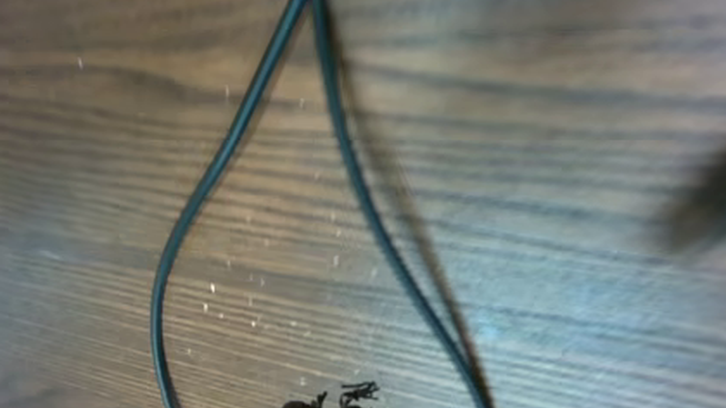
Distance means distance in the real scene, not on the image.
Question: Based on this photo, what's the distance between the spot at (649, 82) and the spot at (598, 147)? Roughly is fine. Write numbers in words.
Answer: eighteen millimetres

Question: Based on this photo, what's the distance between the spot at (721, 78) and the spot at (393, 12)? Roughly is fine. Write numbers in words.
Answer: seventy-four millimetres

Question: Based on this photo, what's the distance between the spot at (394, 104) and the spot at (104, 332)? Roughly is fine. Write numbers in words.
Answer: one hundred sixty-eight millimetres

